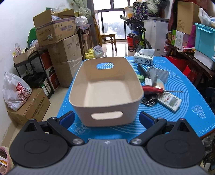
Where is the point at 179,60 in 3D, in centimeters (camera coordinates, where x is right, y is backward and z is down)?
(88.1, -97.2, -33.2)

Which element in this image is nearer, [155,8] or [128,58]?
[128,58]

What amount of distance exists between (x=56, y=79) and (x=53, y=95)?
214mm

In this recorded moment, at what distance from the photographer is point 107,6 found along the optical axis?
2349 mm

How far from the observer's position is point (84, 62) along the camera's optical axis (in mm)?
437

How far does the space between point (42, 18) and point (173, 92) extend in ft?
3.850

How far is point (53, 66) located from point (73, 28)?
1.737 ft

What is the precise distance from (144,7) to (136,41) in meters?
0.869

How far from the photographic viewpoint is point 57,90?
125.0 centimetres

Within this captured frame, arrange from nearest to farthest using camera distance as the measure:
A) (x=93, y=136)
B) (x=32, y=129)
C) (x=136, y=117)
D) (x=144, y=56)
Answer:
(x=32, y=129)
(x=93, y=136)
(x=136, y=117)
(x=144, y=56)

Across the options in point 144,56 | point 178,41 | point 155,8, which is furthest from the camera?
point 155,8

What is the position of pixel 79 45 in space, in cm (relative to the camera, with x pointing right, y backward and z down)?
(-40.0, -131.6, -62.0)

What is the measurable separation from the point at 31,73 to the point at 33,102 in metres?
0.407

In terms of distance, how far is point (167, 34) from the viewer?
3.840 ft

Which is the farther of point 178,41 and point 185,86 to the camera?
point 178,41

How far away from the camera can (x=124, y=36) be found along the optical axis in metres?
3.004

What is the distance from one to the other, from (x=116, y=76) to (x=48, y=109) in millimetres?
916

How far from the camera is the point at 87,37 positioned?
1.704 metres

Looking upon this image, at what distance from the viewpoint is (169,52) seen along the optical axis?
116.3cm

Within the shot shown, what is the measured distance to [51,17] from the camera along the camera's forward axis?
0.633m

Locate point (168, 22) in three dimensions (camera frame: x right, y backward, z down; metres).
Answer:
(0.952, -1.086, -1.018)

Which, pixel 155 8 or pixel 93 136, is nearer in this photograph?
pixel 93 136

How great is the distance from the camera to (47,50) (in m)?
1.004
